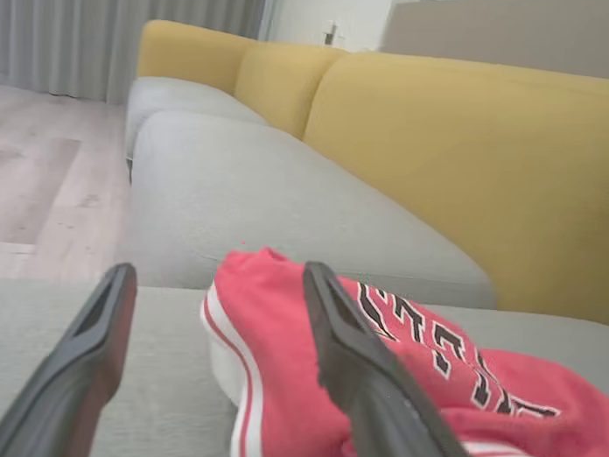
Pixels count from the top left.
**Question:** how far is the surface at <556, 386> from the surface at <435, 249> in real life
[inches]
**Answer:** 18.6

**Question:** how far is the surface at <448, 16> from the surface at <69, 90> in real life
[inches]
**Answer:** 110.1

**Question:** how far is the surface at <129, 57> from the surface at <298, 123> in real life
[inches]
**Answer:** 85.9

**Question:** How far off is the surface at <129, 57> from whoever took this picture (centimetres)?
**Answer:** 319.9

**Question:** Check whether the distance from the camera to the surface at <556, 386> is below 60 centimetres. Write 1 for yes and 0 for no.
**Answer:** 1

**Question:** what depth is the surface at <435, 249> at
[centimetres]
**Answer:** 76.5

